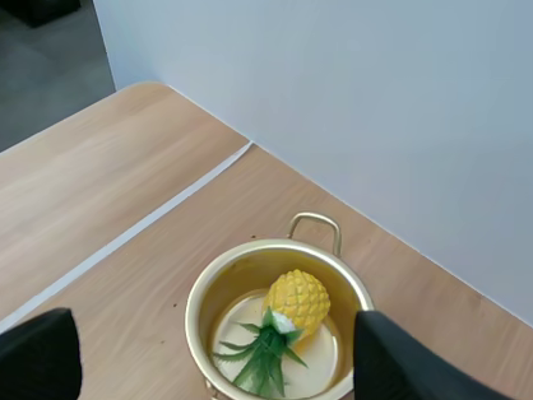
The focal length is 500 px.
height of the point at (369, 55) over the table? Approx. 8.0 inches
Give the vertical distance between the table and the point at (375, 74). Approx. 7.4 inches
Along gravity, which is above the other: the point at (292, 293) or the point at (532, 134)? The point at (532, 134)
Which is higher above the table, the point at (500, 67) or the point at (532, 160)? The point at (500, 67)
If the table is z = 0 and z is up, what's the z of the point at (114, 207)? Approx. 0.0 inches
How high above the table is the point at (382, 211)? Approx. 1.0 inches
